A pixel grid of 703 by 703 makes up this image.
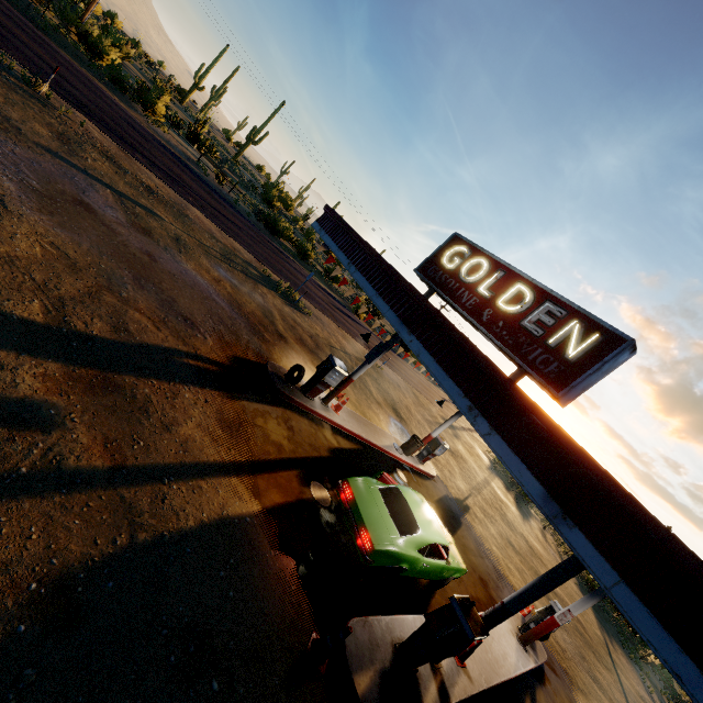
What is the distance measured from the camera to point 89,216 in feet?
29.9

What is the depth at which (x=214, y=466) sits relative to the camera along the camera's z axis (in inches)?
252

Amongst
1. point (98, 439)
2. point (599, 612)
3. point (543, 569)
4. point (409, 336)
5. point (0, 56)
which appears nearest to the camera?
point (98, 439)

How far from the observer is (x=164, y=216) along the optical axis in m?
13.1

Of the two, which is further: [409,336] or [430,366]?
[409,336]

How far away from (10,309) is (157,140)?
2105cm

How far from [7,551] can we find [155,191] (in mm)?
14323

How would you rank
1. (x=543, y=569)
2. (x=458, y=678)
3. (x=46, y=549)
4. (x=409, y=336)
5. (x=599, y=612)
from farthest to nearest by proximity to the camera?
(x=599, y=612) → (x=543, y=569) → (x=458, y=678) → (x=409, y=336) → (x=46, y=549)

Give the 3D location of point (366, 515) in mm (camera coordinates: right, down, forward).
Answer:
(316, 3500, 7492)

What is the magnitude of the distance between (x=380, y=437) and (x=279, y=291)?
8.80 m

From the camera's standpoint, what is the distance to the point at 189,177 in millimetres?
20688

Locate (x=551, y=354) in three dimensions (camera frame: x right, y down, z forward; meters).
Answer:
(3.79, 0.05, 6.65)

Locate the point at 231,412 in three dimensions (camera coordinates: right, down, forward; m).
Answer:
(-2.73, 1.38, 7.97)

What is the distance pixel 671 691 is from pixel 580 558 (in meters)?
39.7

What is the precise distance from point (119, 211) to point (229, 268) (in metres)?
4.65

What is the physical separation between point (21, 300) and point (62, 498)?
11.4 feet

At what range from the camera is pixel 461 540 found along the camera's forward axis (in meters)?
14.3

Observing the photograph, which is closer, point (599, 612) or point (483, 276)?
point (483, 276)

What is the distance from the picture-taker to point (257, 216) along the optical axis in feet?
94.2

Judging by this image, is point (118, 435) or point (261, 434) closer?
point (118, 435)

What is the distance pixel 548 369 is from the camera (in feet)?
21.5

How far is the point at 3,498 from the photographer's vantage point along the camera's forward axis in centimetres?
372

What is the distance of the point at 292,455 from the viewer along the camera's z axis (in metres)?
8.71
